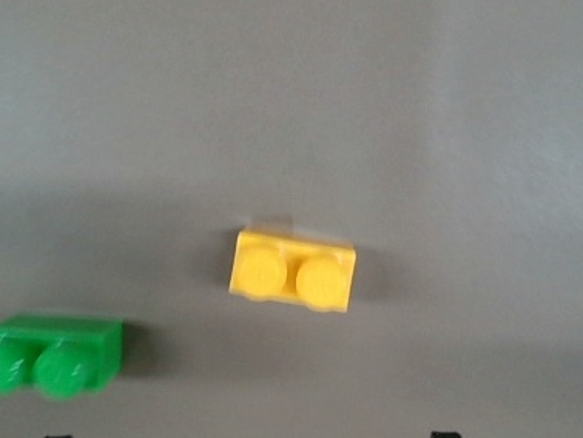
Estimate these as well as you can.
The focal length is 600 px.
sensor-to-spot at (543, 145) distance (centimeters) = 34.2
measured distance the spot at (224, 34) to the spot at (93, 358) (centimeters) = 19.1
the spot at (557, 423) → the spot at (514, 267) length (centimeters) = 9.8
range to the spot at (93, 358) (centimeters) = 31.2
